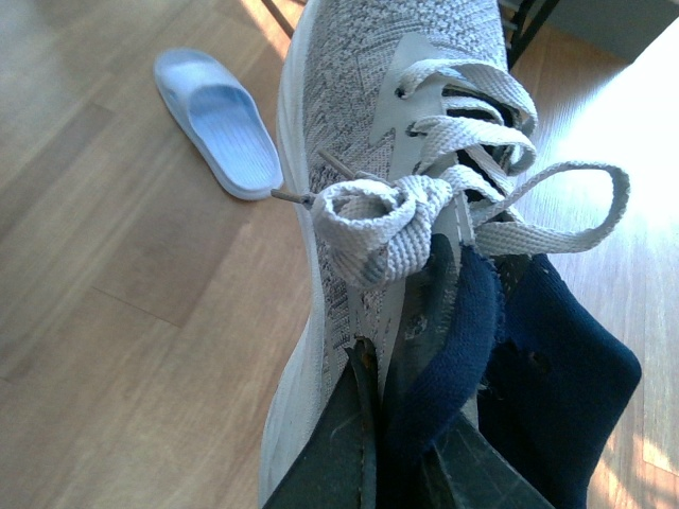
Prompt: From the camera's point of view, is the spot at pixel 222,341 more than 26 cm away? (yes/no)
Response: Yes.

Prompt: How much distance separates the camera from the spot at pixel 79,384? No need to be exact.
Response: 42 cm.

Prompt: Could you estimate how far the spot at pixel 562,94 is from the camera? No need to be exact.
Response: 74 cm.

